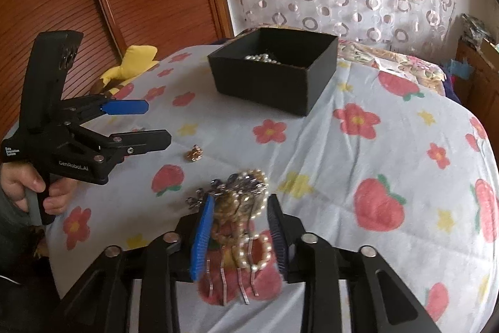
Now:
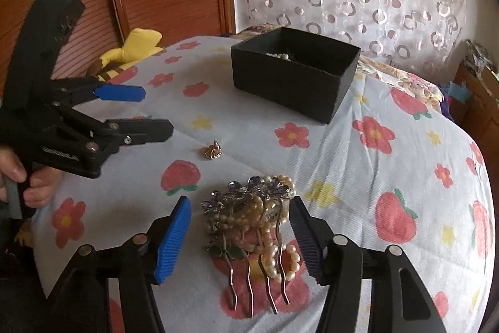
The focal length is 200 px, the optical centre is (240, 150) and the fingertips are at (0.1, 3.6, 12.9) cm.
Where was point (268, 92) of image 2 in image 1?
[247, 93]
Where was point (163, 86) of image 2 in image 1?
[155, 99]
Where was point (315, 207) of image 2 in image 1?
[288, 198]
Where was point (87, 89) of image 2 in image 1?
[94, 106]
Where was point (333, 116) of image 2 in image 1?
[310, 108]
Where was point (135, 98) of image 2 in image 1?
[140, 111]
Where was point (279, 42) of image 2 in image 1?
[258, 44]
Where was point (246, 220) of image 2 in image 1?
[222, 213]
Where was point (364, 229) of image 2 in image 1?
[342, 217]
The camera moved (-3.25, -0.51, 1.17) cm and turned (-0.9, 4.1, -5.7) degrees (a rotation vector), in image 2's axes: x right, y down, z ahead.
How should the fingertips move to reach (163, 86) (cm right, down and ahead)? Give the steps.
In image 1: (155, 99)
Lens distortion: small
Without the rotation = (155, 99) rotated by (0.9, -4.1, 5.7) degrees = (143, 85)
Disparity in x = 143 - 163 = -20 px
Pixels from centre = 143 - 240 = -97 px
Depth = (focal length * move right - pixels from centre * move ahead) / disparity = (200 * (-3.25) - (-97) * 1.17) / (-20) = (-650 - (-113.49)) / (-20) = -536.51 / (-20) = 26.8 cm
Right of the camera: about -11.3 cm
Down from the camera: about -9.5 cm
Offset = (right, down, depth) - fingertips = (-11.3, -9.5, 26.8) - (0.1, 3.6, 12.9) = (-11.4, -13.1, 13.9) cm
If I closed now, would that point be between the fingertips? no
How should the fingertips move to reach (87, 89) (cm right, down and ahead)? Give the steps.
In image 1: (94, 106)
Lens distortion: too large to triangulate
Depth by eye: about 15.0 cm
Right of the camera: about -15.3 cm
Down from the camera: about -6.2 cm
Offset = (right, down, depth) - fingertips = (-15.3, -6.2, 15.0) - (0.1, 3.6, 12.9) = (-15.4, -9.8, 2.1) cm
If I closed now, would that point be between the fingertips? no
